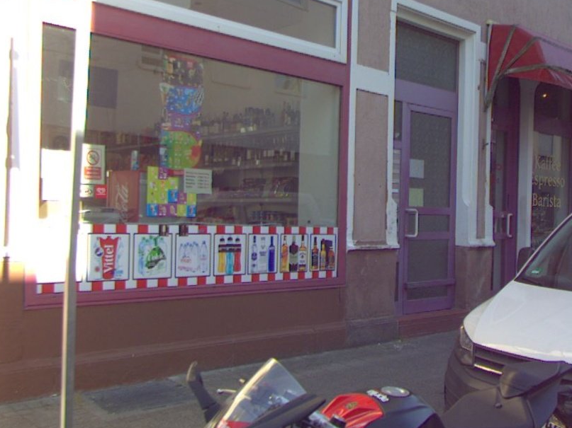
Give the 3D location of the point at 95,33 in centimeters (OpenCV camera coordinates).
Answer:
(-83, -75, 309)

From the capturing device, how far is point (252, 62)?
6471mm

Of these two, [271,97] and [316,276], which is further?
[271,97]

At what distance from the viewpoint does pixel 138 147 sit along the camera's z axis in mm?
5969

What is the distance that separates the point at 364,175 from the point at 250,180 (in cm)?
183

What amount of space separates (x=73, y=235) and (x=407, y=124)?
4.39 metres

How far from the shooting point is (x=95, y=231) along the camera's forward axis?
5524mm

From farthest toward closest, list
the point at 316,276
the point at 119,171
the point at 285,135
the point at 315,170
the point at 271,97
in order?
the point at 271,97 > the point at 285,135 > the point at 315,170 > the point at 316,276 > the point at 119,171

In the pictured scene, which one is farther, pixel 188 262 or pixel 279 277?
pixel 279 277

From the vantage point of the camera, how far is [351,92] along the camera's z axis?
7.36 metres

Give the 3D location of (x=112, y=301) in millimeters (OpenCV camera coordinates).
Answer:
(-1364, 665, 5569)

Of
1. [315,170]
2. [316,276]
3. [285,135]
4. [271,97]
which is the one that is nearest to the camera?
[316,276]

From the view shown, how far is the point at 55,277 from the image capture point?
5.32 m

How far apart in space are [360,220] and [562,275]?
3.05 metres

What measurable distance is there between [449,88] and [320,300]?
135 inches

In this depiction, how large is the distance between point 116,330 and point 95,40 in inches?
119

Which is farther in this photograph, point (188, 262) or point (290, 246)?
point (290, 246)

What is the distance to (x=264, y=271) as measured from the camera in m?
6.67

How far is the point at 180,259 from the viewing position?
607 centimetres

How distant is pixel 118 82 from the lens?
6.15 m

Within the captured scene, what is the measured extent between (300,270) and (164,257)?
1.57 meters

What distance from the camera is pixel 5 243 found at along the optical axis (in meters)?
5.04

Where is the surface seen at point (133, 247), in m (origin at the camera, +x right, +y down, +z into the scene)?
(-1.23, 0.26, 5.71)
